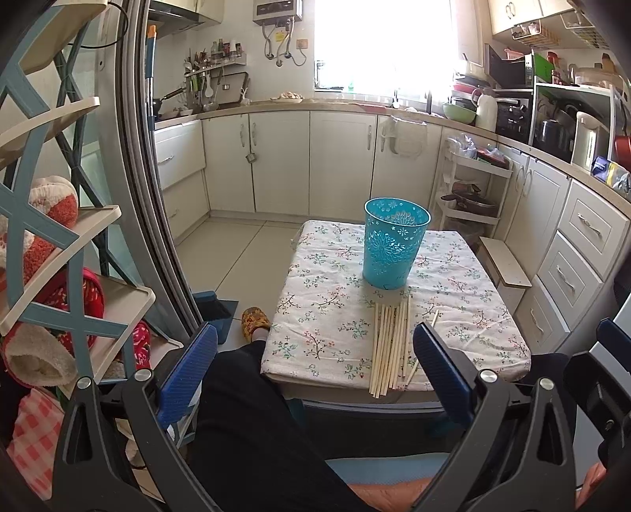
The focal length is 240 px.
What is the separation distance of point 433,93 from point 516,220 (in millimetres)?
1169

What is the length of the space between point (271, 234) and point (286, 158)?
47.6 centimetres

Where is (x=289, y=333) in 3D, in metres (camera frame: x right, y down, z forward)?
(-0.040, 0.128, 0.388)

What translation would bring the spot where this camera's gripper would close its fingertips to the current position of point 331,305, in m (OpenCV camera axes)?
(0.034, 0.058, 0.317)

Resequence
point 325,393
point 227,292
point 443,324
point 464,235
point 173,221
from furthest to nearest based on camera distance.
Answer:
point 173,221 > point 464,235 > point 227,292 > point 443,324 > point 325,393

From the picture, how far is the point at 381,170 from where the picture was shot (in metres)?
1.28

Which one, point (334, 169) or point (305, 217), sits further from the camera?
point (305, 217)

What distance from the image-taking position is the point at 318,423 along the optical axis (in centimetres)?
60.6

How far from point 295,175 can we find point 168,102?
1342 mm

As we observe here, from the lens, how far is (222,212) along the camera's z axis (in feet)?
5.39

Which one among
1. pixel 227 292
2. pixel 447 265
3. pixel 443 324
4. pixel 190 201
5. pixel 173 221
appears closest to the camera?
pixel 443 324

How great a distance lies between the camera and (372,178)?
4.326 ft

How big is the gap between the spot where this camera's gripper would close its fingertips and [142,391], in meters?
0.09

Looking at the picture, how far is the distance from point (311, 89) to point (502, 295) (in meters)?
1.79

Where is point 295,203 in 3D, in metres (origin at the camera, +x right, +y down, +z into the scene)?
(-0.114, -0.334, 1.510)

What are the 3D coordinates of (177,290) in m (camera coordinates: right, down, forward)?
(-0.313, 0.078, 0.492)

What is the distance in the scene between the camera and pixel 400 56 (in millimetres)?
1276

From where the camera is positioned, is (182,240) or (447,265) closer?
(447,265)

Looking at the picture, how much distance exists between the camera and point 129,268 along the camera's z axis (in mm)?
442

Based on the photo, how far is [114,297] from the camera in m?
0.33

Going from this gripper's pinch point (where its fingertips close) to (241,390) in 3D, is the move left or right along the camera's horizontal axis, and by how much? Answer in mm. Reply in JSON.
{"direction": "left", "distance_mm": 95}

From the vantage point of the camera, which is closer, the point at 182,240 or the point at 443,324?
the point at 443,324

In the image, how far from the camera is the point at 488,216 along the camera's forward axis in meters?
1.03

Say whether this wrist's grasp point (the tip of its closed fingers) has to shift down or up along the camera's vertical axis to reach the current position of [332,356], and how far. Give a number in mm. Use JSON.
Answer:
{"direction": "down", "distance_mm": 120}

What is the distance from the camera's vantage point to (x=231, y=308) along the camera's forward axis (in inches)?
38.93

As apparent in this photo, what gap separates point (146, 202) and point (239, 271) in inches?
33.77

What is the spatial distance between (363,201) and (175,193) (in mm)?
1124
